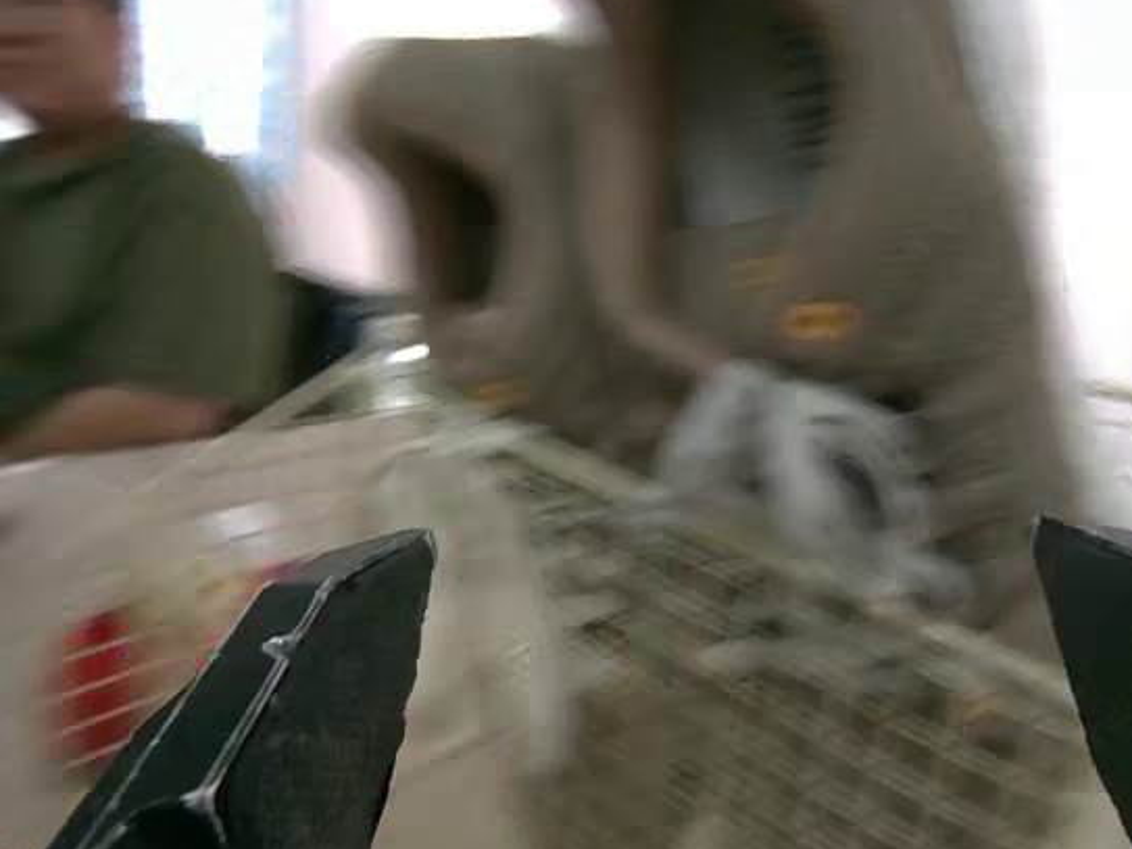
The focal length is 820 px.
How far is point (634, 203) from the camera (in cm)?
18.1
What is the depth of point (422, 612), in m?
0.10
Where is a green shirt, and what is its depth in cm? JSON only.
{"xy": [136, 280], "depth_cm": 87.4}
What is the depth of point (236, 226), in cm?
89.9
